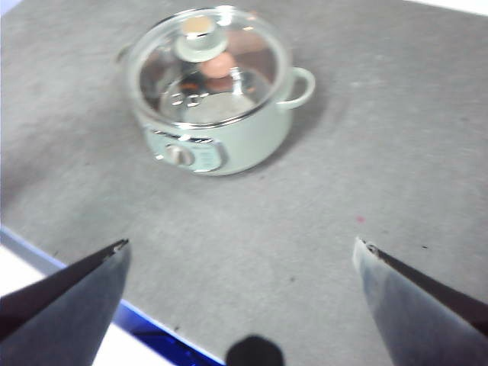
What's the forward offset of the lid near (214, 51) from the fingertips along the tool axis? 37.0 centimeters ahead.
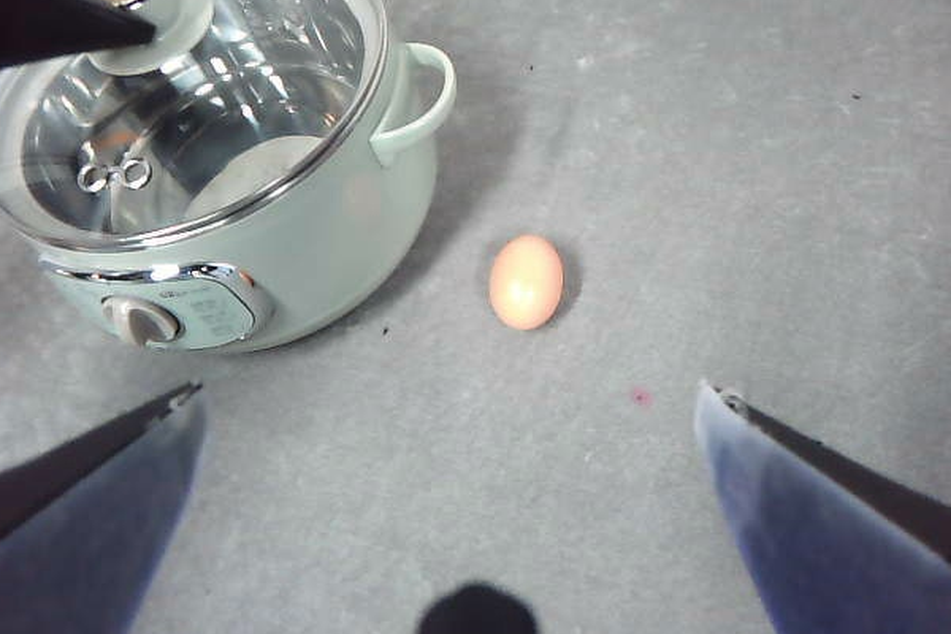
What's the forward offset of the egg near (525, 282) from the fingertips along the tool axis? 25.9 centimeters ahead.
